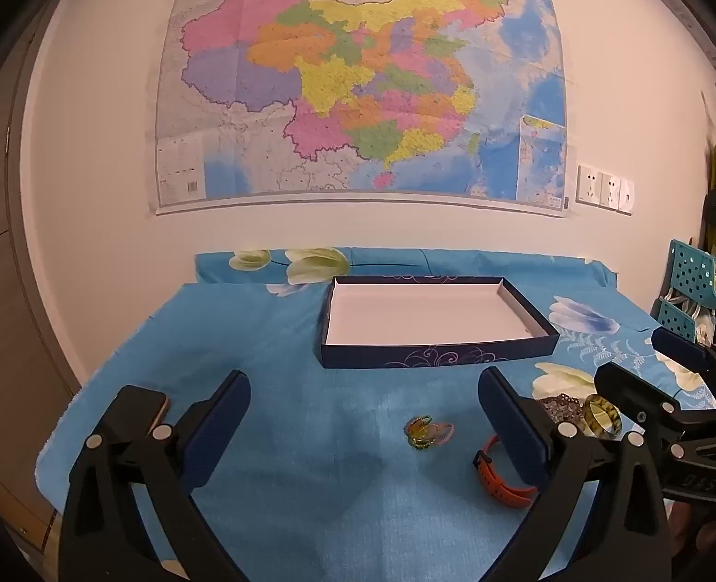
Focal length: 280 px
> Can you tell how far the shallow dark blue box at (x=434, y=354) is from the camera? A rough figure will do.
Roughly 29 centimetres.
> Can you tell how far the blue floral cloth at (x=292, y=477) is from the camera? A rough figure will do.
Roughly 18 centimetres.
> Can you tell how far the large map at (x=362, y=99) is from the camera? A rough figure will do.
Roughly 43 centimetres.
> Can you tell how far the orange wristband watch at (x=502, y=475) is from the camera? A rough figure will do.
Roughly 17 centimetres.
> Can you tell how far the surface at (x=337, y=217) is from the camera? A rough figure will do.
Roughly 52 centimetres.
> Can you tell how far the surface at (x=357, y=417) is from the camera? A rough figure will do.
Roughly 24 centimetres.
